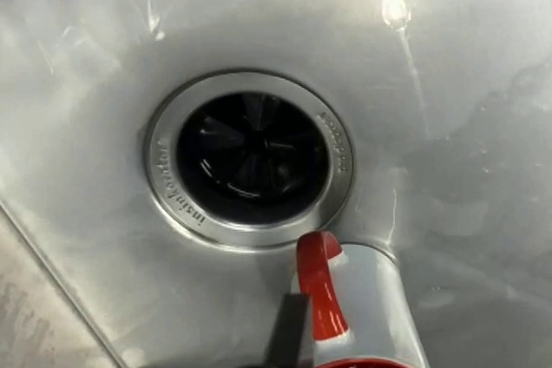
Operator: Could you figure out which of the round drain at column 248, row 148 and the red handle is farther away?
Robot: round drain
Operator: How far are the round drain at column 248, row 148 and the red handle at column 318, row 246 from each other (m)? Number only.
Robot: 0.088
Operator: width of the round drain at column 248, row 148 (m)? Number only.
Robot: 0.115
